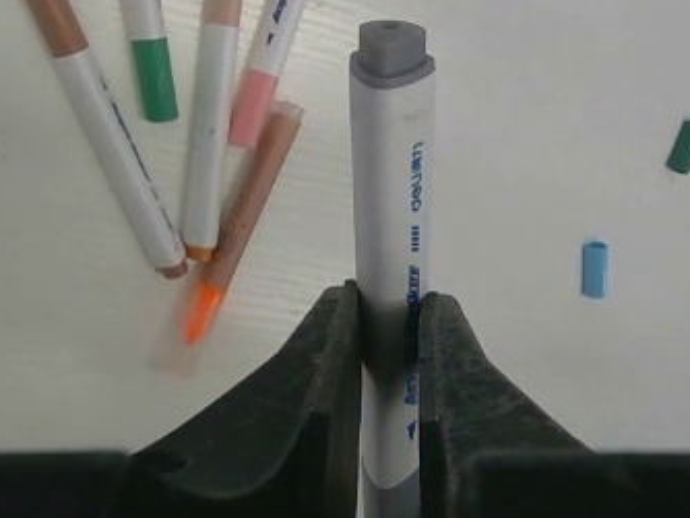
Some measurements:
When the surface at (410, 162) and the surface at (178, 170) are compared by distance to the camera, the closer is the surface at (410, 162).
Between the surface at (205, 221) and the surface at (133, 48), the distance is 0.070 metres.
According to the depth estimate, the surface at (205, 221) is 0.322 metres from the camera.
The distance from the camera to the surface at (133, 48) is 0.296 metres.
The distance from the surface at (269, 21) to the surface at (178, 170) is 0.068 metres.
